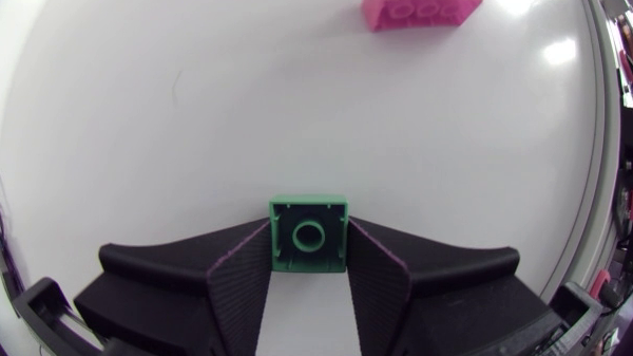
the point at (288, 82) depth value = 114 mm
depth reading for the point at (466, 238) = 115 mm
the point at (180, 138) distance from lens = 118 mm
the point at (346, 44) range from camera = 112 mm
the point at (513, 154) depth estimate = 111 mm
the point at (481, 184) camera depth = 113 mm
